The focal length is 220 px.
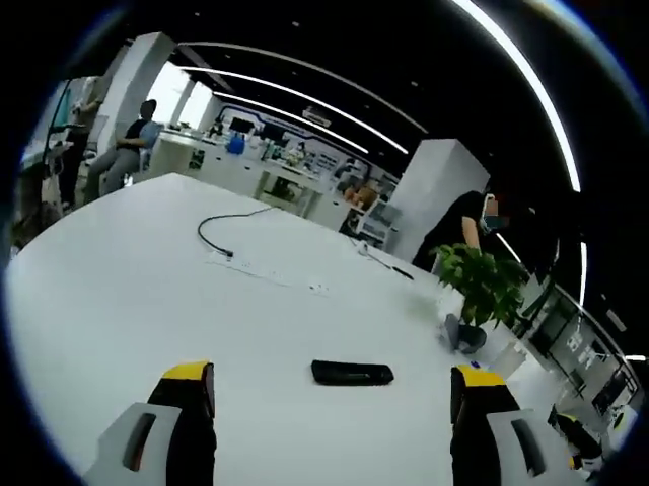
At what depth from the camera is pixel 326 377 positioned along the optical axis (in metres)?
0.282

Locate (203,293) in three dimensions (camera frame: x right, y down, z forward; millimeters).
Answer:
(-227, 56, 315)

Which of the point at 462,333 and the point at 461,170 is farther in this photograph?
the point at 461,170

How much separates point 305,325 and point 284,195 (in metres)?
3.620

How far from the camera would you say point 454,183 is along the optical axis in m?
2.527

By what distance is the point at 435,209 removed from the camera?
2.645 metres

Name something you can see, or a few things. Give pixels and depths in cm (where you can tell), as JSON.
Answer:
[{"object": "plant", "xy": [482, 289], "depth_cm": 55.1}, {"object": "table", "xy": [132, 294]}]

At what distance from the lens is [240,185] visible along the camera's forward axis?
2.168 metres

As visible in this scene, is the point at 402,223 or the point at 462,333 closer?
the point at 462,333

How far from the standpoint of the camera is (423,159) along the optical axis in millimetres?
2913

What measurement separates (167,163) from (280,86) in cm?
251.9

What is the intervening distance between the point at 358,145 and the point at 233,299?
4.874m

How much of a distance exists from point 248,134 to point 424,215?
3692 millimetres

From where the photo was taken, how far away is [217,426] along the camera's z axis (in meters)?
0.151

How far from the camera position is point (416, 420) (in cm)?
26.7

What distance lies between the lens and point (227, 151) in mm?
2437

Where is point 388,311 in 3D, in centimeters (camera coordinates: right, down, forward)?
(15.0, 14.4, 58.3)

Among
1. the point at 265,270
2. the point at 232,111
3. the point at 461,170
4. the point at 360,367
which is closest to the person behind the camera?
the point at 360,367
